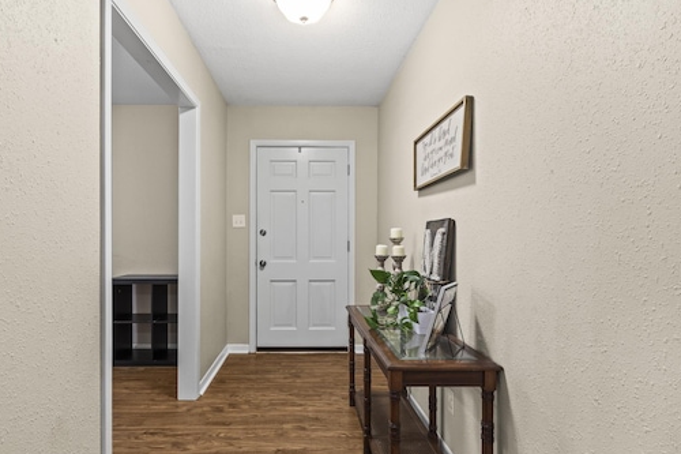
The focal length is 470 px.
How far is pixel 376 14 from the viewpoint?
2654 millimetres

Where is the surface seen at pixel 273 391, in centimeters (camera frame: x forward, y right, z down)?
(319, -48, 116)

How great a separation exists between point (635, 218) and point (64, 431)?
62.2 inches

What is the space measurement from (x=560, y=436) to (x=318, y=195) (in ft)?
11.0

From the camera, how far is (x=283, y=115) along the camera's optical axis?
14.3 ft

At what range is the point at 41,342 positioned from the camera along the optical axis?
1.18 metres

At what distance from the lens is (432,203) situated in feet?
8.53

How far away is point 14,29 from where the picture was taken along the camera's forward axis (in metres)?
1.09

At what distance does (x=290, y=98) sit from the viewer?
412 cm

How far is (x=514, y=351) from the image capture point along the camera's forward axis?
157 cm

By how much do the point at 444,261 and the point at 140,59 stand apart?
5.70ft

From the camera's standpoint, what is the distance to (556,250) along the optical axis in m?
1.32

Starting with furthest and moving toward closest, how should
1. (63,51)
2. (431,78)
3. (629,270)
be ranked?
(431,78)
(63,51)
(629,270)

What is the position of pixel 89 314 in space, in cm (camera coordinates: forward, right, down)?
(146, -82, 28)

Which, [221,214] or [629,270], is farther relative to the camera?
[221,214]

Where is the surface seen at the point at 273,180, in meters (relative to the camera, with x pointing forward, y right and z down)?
(4.36, -0.64, -0.43)

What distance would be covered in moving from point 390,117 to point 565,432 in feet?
9.71

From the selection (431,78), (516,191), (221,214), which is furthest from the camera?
(221,214)

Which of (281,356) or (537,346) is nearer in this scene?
(537,346)

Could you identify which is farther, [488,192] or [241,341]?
[241,341]

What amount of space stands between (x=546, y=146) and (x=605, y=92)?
0.27 meters

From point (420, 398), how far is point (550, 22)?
2.12m

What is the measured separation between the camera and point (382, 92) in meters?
3.99
